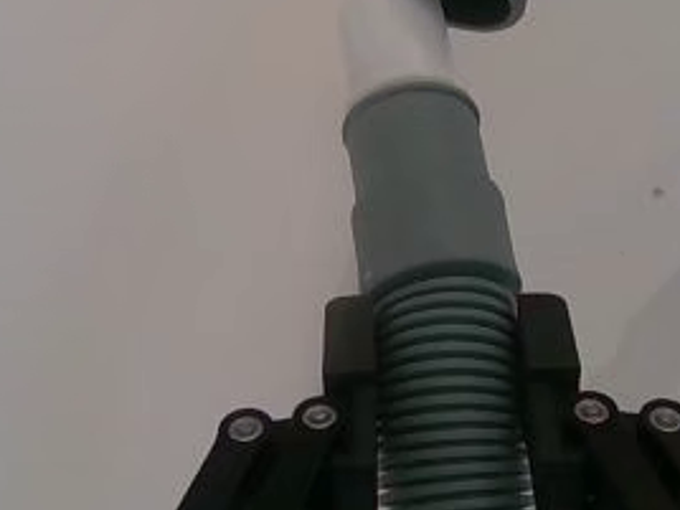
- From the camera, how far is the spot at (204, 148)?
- ~42.3cm
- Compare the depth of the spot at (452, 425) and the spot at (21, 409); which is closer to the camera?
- the spot at (452, 425)
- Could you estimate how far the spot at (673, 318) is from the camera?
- ~35.2cm
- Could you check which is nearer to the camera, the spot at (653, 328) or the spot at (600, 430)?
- the spot at (600, 430)
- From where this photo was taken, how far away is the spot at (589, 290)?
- ~38.3cm
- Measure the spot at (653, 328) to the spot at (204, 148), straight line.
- ~19.6cm
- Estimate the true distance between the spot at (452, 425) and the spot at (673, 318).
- ~23.8cm
